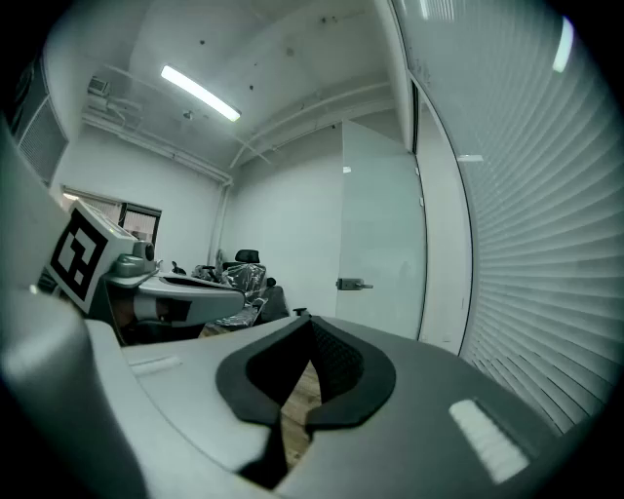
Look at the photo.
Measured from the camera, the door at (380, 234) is 3.0 feet away.
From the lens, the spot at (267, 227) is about 7.0 feet away.
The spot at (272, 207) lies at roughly 7.0 feet from the camera.
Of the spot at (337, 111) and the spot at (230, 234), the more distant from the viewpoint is the spot at (230, 234).
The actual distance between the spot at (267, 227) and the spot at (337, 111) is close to 6.2 feet.
